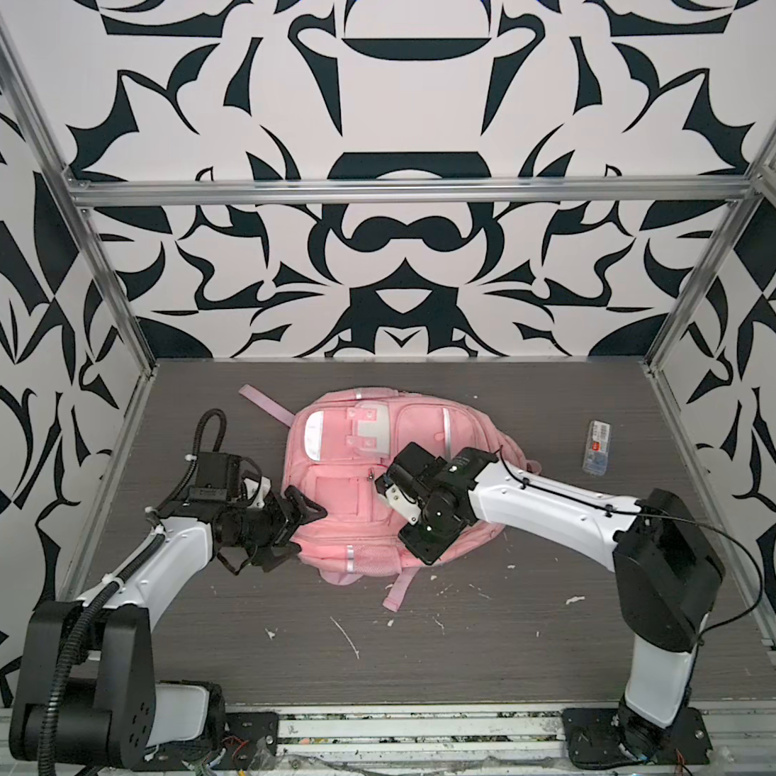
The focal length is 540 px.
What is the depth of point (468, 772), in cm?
73.1
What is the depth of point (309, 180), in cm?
97.2
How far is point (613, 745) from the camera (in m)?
0.74
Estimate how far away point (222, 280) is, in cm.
112.9
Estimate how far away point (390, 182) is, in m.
0.97
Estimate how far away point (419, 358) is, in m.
1.29
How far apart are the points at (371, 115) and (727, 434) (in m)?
0.88
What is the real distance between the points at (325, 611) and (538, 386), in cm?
70.1
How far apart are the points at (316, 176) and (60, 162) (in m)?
0.44
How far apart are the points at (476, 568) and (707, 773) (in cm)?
40.2
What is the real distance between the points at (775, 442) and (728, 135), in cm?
52.5
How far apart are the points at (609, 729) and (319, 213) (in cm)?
96.9
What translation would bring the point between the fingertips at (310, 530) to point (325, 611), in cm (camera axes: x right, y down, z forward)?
2.5, 13.2, -0.3
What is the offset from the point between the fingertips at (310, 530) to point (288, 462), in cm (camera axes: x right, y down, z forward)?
-5.5, -10.2, 10.8
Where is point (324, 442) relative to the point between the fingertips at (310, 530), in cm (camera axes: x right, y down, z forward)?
1.1, -13.8, 10.9
